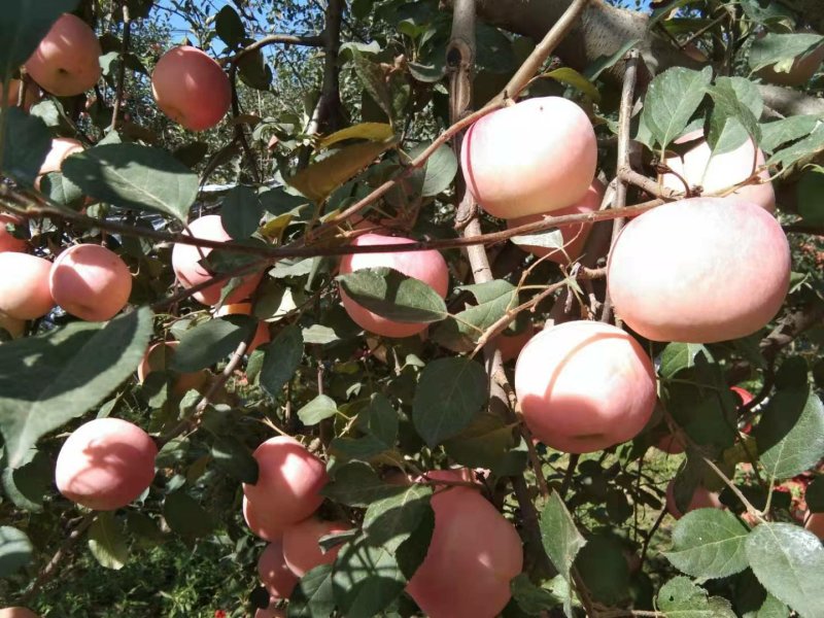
Please tell me the depth of the pink apple near (91, 282) as seen from the camera. Answer in m. Answer: 0.898
Depth ordering question: the green leaf near (134, 178) in front of the surface at (292, 454) relative to the camera? Yes or no? Answer: Yes
i need the depth for the unripe apple near (699, 270)
Answer in m. Answer: 0.511
